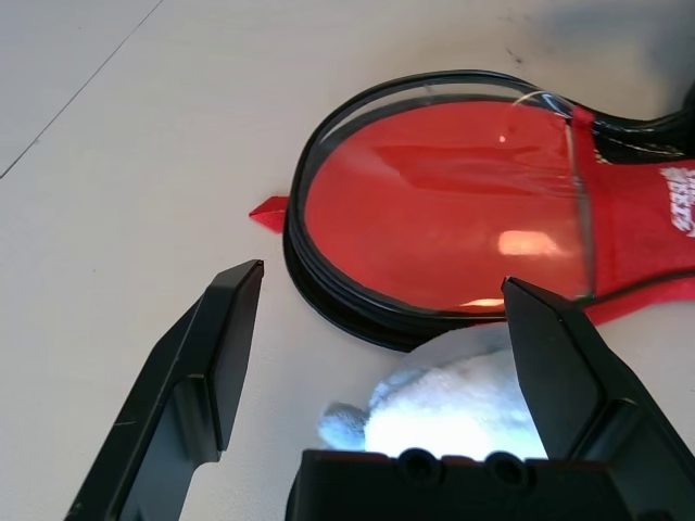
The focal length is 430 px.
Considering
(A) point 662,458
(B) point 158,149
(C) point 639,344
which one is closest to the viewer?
(A) point 662,458

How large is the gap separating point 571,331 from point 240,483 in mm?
171

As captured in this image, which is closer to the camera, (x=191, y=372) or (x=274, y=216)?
(x=191, y=372)

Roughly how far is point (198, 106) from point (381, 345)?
0.243m

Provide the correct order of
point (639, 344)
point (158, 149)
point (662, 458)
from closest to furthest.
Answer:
point (662, 458) → point (639, 344) → point (158, 149)

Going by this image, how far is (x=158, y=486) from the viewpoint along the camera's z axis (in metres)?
0.069

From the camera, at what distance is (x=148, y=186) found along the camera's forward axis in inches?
11.82

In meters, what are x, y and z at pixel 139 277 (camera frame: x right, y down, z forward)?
(-0.128, 0.009, 0.262)

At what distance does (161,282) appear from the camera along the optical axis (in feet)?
0.845

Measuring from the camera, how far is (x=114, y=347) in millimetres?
240

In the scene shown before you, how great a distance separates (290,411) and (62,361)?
13.7 centimetres

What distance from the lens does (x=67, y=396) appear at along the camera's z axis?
0.753 ft

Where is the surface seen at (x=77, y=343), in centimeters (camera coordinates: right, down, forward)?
(-15.6, 4.6, 24.5)

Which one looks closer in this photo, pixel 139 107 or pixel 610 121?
pixel 610 121

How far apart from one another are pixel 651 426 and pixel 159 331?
9.08 inches

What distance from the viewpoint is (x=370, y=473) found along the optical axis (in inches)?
2.32

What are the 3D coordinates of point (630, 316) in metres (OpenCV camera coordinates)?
(0.137, 0.026, 0.207)

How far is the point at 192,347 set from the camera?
0.085 meters

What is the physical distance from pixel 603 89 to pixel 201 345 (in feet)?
0.988

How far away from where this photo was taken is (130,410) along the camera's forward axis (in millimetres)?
71

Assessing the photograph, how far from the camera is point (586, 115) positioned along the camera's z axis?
0.242 meters

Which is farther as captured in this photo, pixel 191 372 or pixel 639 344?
pixel 639 344

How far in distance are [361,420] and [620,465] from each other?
0.136m
